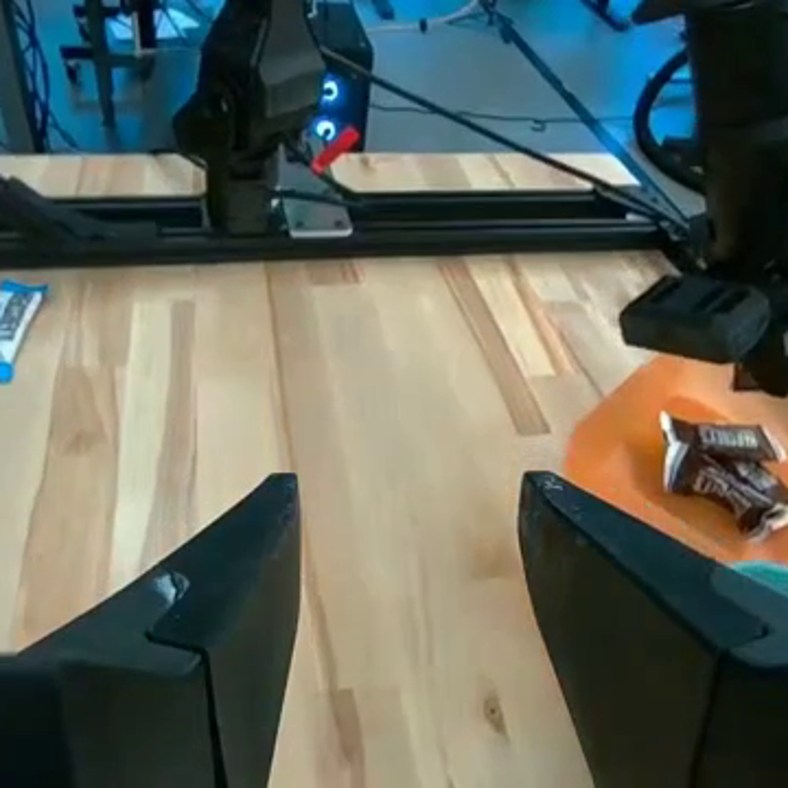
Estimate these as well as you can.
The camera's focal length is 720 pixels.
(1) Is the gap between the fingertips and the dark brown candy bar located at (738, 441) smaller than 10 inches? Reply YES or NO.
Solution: NO
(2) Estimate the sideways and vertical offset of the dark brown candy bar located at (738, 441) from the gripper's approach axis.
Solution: 8.3 inches to the right, 4.7 inches down
